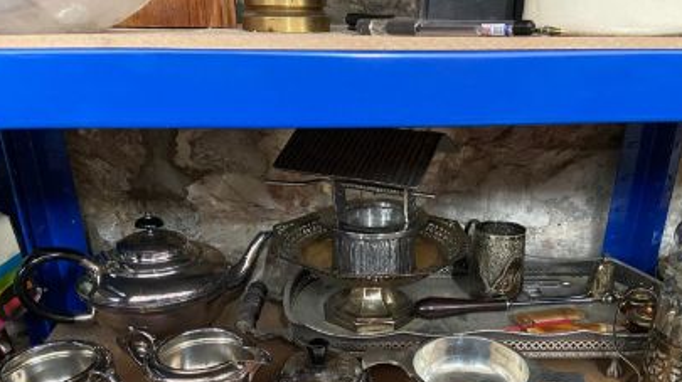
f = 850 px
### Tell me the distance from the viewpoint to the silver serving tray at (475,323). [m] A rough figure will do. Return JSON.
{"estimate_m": 0.86}

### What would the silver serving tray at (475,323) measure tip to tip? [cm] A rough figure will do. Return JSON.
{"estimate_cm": 38}

